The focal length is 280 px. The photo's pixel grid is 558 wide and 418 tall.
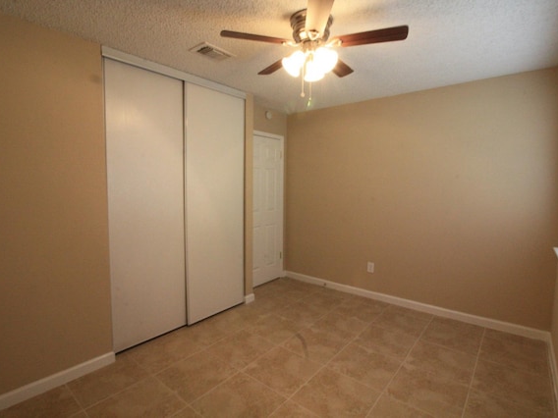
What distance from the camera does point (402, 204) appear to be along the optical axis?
327 cm

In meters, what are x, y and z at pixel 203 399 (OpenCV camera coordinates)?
(-0.50, 1.26, 1.83)

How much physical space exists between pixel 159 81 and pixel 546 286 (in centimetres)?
389

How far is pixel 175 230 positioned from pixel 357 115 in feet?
8.40

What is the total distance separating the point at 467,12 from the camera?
1.68 m

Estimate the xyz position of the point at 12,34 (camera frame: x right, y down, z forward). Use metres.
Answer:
(-1.66, -1.09, 1.71)

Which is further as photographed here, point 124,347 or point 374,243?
point 374,243

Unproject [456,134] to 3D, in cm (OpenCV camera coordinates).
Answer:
(180, -76, 291)

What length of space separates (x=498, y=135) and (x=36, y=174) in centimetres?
381

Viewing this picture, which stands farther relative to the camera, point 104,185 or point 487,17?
point 104,185

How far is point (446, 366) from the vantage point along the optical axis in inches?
87.9

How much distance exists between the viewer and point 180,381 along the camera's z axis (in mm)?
2002

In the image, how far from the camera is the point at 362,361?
2282 millimetres

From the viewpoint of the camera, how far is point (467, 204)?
288 centimetres

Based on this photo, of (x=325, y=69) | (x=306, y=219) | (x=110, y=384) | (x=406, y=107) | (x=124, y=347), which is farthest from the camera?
(x=306, y=219)

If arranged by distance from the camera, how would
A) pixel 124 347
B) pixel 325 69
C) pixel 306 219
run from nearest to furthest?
pixel 325 69, pixel 124 347, pixel 306 219

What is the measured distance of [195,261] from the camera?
281cm

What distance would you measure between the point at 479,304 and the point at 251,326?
231 centimetres

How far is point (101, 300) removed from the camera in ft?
7.04

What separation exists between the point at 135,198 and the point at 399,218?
2788 mm

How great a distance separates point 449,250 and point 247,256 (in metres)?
2.21

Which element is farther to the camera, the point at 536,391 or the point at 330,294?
the point at 330,294

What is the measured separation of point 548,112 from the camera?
2.49 m
